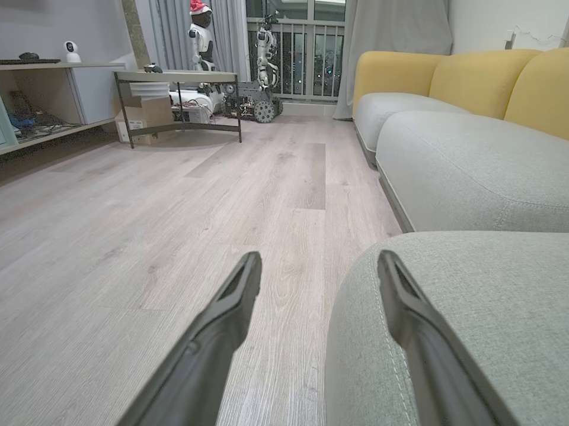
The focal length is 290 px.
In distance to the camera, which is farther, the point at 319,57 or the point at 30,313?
the point at 319,57

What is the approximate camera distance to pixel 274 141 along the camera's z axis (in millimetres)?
2271

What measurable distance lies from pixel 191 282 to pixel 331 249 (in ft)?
1.398

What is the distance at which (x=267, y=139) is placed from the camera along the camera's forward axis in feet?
7.562

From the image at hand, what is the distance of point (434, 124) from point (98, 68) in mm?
1966

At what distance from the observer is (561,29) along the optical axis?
4.347 ft

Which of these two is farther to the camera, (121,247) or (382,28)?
(382,28)

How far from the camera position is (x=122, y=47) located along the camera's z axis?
257.9 centimetres

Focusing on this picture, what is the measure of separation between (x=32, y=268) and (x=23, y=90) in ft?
4.905

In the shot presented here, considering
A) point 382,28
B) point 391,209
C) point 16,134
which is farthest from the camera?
point 382,28

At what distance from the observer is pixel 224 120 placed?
9.880 feet

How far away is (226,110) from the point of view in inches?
125.70

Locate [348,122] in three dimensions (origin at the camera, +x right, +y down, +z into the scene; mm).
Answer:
(668, -947, 3026)

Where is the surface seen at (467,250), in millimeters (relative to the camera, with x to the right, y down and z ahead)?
(204, 42, 308)

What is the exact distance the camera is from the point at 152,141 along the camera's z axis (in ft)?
7.043

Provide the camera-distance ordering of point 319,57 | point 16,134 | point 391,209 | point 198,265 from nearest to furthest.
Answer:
point 198,265, point 391,209, point 16,134, point 319,57

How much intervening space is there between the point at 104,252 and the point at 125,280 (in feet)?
0.619

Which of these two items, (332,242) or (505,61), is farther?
(505,61)

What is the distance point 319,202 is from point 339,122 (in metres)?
2.007

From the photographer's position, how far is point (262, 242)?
993mm

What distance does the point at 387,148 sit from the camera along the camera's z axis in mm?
1263

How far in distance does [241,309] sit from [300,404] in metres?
0.518

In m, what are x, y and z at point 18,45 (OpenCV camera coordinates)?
(-1.503, -0.954, 1.769)
